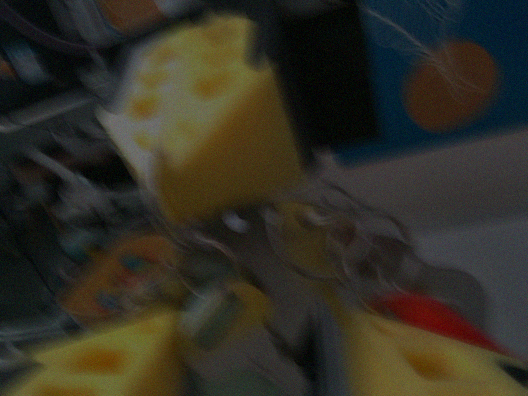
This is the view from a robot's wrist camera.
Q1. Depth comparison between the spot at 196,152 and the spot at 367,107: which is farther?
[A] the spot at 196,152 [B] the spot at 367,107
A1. [B] the spot at 367,107

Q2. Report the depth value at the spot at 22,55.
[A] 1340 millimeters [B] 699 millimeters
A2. [B] 699 millimeters

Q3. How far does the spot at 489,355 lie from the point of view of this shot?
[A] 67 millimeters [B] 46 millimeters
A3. [A] 67 millimeters

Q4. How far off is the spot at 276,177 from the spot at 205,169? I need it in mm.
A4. 21 millimeters.

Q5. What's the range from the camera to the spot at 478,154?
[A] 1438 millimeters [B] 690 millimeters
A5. [B] 690 millimeters

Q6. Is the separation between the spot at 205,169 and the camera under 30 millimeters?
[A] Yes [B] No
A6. [B] No

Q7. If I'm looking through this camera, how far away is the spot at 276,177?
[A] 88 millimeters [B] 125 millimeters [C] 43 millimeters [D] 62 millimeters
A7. [A] 88 millimeters

